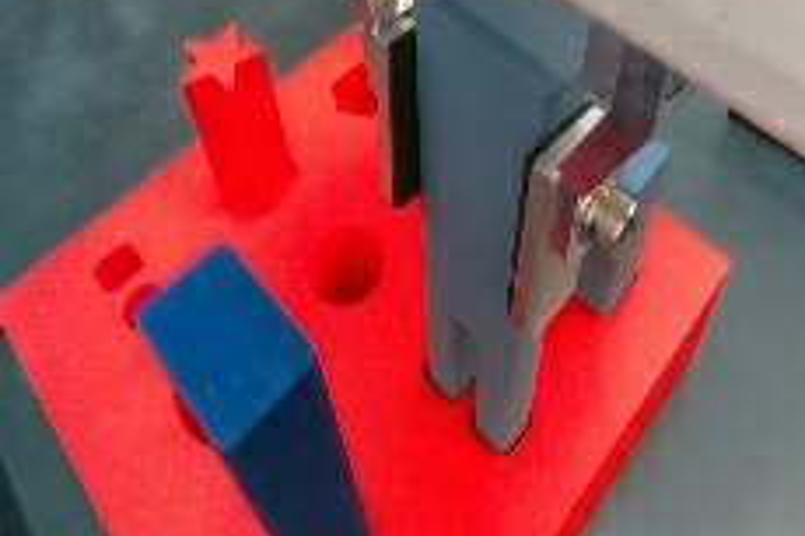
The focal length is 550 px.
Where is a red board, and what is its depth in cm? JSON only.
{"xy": [467, 534], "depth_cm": 18.5}
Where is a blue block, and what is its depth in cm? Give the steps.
Pixel: (246, 373)
Endpoints: (235, 475), (330, 417)
Span in pixels = sqrt((330 - 235)^2 + (475 - 417)^2) = 111 px
Actual span ≈ 1.9 cm
Depth = focal length * actual span / span in pixels = 550 * 1.9 / 111 = 9.4 cm
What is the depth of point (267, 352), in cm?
9.6
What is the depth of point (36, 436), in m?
0.266
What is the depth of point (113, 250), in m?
0.252
